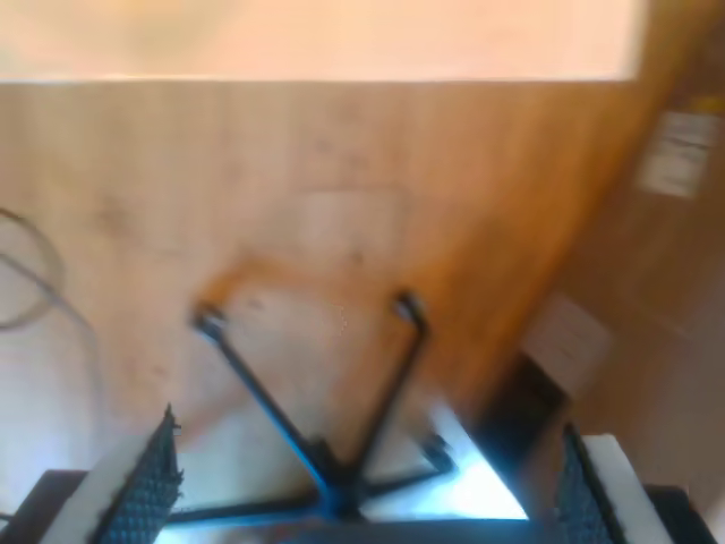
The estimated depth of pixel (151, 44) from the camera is 243 millimetres.
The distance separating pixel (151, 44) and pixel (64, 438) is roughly 198 millimetres.
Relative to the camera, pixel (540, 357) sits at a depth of 379 millimetres.
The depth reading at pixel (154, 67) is 247 millimetres.
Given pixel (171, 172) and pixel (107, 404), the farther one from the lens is pixel (107, 404).
